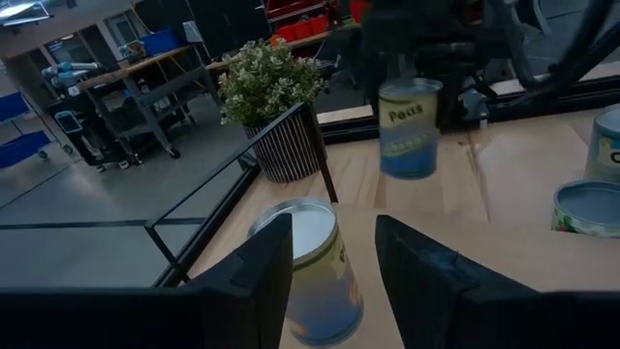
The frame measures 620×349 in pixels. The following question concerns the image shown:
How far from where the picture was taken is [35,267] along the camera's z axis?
226.6 centimetres

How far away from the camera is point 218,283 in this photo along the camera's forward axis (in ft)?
0.20

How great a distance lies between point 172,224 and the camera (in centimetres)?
224.7

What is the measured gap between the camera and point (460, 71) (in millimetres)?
278

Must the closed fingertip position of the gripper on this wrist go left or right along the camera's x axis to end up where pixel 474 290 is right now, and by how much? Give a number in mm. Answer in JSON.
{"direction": "right", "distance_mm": 20}

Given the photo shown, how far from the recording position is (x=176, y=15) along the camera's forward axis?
4.00 metres

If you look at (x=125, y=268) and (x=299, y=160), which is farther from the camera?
(x=125, y=268)

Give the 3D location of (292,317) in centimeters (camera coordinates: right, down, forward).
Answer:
(-1.5, 10.6, 23.6)

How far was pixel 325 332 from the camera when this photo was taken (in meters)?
0.24

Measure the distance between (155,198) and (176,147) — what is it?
1.13m

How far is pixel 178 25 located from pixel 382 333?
157.32 inches

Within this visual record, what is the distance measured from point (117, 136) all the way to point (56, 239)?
1.30 m

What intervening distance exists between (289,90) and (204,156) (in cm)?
287.7

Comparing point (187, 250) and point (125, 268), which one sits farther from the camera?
point (125, 268)

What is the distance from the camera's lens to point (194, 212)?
90.54 inches

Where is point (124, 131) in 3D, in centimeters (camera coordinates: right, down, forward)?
(-208.3, -50.8, 345.4)

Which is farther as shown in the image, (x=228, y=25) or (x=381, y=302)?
(x=228, y=25)

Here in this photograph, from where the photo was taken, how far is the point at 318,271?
0.684 ft

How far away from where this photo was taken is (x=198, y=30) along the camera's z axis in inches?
138.21

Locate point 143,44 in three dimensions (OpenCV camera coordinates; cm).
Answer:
(-183.9, -145.3, 339.6)

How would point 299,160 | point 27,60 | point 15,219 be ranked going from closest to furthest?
point 299,160, point 15,219, point 27,60

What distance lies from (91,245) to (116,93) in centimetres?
188.4

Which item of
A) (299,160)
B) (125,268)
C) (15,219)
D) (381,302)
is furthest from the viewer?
(15,219)

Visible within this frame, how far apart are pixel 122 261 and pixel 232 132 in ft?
6.17

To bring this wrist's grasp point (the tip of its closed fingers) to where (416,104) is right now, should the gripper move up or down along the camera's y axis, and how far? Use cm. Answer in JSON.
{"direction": "up", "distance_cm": 8.4}

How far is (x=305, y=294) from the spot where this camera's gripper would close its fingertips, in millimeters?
123

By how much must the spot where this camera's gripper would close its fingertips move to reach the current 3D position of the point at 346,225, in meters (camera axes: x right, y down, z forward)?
(0.029, 0.036, 0.252)
